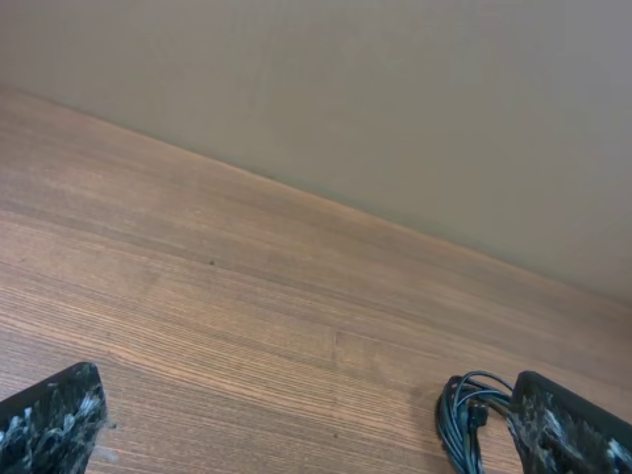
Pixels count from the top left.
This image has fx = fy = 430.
The camera is separated from point <386, 36> by 53 centimetres.
Along the camera's viewing axis, point <387, 24> is 53 centimetres out.
The estimated distance from point <386, 36> to point <628, 37> is 30 centimetres.
The front-to-back separation from point <186, 361> back to point <628, 37> is 22 centimetres.
